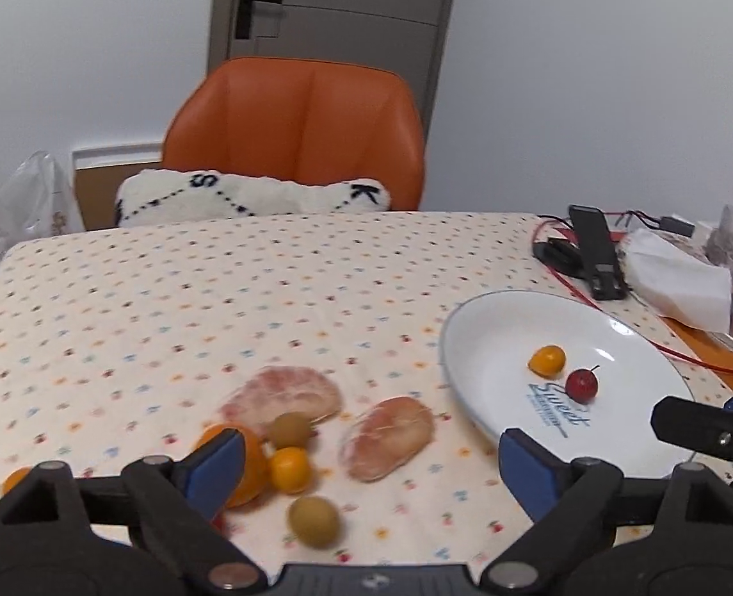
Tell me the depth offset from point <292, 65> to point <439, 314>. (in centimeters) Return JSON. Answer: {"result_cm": -41.7}
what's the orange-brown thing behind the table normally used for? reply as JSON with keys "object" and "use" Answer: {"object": "chair", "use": "sitting"}
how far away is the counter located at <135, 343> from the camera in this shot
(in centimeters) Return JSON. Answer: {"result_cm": 32.8}
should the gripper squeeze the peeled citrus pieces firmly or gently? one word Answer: Gently
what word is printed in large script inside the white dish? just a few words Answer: The word "Sweet"
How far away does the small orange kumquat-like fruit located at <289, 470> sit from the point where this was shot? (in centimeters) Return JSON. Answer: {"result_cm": 23.5}
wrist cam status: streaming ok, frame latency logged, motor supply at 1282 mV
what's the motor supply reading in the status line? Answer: The motor supply is at 1282 mV.
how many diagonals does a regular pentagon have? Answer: A regular pentagon has five diagonals.
